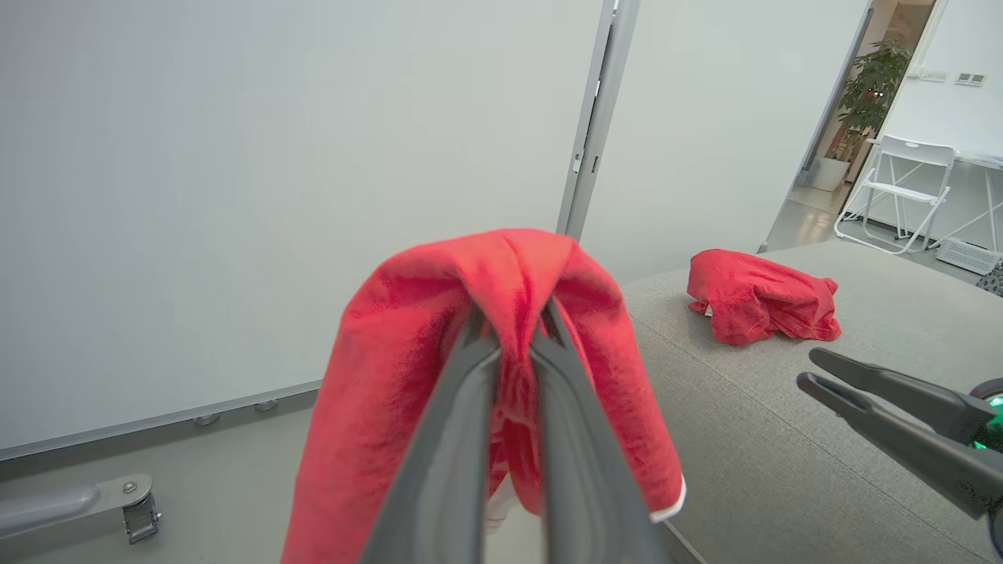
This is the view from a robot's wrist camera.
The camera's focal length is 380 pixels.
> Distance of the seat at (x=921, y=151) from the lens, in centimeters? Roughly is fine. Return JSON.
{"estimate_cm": 269}
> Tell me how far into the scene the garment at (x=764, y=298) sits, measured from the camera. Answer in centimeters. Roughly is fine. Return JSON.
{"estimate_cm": 48}
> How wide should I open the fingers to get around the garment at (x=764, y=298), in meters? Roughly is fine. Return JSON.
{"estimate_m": 0.10}
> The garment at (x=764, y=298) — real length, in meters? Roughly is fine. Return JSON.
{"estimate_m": 0.19}
